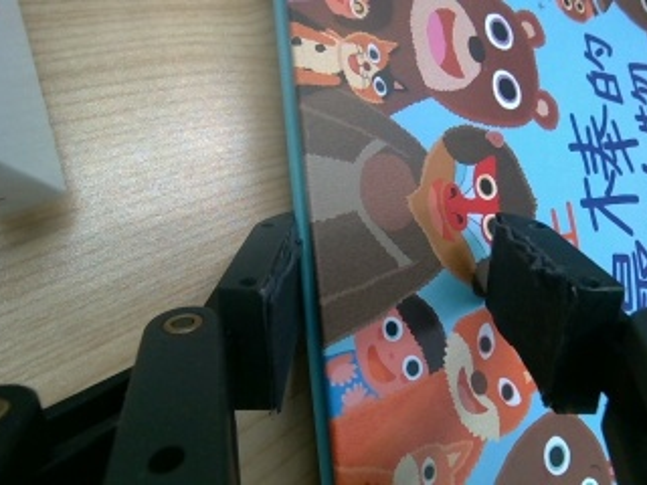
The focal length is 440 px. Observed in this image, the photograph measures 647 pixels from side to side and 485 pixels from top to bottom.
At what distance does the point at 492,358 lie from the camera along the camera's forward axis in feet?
0.311

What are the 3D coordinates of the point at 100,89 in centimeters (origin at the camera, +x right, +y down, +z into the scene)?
(-4.9, -3.4, 10.0)

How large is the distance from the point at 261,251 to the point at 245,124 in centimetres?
4.6

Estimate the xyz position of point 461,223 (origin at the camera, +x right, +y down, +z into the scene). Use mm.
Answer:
(32, -4, 98)

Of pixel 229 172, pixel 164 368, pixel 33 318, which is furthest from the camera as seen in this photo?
pixel 229 172

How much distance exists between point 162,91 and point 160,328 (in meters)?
0.063

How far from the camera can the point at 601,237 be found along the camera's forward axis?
12.4 cm

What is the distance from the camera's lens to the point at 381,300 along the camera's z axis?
87mm

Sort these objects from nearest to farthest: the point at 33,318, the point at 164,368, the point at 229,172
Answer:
1. the point at 164,368
2. the point at 33,318
3. the point at 229,172

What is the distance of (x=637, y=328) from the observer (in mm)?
61

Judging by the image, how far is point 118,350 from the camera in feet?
0.306

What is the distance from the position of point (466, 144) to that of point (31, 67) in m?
0.090

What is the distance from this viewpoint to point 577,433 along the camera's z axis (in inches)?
3.97

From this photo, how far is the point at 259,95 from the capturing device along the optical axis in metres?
0.115

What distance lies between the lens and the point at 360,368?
83 mm

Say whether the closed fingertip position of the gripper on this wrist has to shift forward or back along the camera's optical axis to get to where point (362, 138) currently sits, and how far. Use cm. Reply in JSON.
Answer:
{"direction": "back", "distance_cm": 1.9}

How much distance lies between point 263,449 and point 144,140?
75mm

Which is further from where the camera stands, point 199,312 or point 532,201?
point 532,201

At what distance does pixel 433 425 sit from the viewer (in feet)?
0.284

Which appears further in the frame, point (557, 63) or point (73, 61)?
point (557, 63)

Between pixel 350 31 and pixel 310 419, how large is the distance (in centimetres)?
9.0

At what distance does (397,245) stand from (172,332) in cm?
4.6

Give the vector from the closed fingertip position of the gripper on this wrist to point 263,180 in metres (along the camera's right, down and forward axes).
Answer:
(-0.033, -0.017, 0.001)

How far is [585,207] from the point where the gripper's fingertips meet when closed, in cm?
6.0

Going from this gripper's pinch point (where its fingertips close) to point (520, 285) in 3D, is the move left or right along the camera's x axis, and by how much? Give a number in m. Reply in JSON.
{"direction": "right", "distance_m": 0.019}

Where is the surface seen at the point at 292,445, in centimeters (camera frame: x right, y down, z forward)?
(-0.7, 4.8, 10.3)
